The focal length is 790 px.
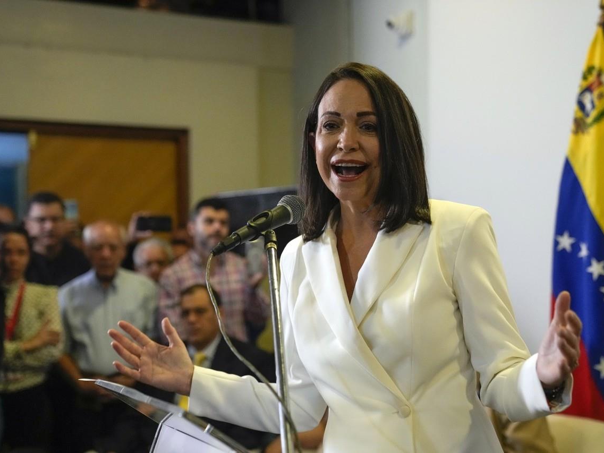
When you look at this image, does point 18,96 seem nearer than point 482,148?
No

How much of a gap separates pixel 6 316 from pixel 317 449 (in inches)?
69.4

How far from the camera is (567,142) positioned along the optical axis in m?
3.67

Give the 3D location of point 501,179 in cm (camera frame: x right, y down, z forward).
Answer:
(104, -25, 415)

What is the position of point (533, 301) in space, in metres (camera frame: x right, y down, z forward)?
(1.15, 0.37, 3.93)

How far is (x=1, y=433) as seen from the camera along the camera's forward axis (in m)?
3.88

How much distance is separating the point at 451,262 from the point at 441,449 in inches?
13.9

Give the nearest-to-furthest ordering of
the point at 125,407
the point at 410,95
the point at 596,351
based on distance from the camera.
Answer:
the point at 596,351 < the point at 125,407 < the point at 410,95

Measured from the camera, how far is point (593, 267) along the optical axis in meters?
3.24

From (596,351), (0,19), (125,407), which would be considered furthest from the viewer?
(0,19)

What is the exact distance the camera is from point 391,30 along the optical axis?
5301 millimetres

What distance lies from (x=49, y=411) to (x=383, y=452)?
308 cm

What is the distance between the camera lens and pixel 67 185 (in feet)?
21.2

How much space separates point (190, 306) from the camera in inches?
154

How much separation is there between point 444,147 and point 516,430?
200 cm

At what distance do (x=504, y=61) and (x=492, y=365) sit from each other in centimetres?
294

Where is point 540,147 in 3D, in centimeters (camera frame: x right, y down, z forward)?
(116, -38, 385)

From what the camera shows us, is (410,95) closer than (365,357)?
No

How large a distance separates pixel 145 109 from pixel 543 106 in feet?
12.0

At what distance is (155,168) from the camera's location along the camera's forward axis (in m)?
6.72

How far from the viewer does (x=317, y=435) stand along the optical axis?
10.9ft

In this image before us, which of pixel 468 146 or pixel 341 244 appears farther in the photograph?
pixel 468 146

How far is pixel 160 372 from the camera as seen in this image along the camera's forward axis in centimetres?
162
